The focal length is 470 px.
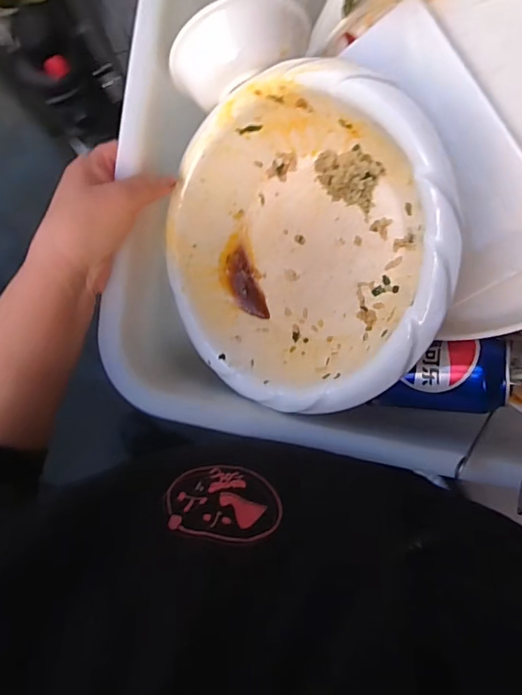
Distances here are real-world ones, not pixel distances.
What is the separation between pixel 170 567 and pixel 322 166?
495 mm

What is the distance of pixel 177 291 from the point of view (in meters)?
0.414

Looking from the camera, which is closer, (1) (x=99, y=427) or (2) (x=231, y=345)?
(2) (x=231, y=345)

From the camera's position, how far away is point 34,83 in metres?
1.067

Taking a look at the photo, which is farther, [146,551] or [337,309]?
[146,551]

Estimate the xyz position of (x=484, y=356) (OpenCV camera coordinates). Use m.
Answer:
(0.164, 0.006, 0.349)

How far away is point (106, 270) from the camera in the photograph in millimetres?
351

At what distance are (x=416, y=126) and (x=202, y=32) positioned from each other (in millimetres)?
179

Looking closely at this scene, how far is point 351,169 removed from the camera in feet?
1.123

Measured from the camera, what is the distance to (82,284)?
1.098ft

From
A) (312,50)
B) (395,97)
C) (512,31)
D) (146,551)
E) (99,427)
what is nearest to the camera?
(395,97)

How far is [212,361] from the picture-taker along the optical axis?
1.316 ft

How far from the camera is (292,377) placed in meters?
0.373

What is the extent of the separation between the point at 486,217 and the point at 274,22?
0.208 meters

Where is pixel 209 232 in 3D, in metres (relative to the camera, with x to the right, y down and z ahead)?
(-0.045, -0.100, 0.415)

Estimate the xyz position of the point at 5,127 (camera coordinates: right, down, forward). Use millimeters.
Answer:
(-692, -598, 1286)

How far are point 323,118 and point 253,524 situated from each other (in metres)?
0.275

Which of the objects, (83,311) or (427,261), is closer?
(427,261)

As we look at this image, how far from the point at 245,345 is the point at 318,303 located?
7.1cm

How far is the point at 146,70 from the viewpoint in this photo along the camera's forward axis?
1.168 feet

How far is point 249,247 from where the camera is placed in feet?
1.395

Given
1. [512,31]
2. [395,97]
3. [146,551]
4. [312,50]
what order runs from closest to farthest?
[395,97] < [512,31] < [312,50] < [146,551]

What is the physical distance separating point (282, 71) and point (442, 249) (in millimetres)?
161
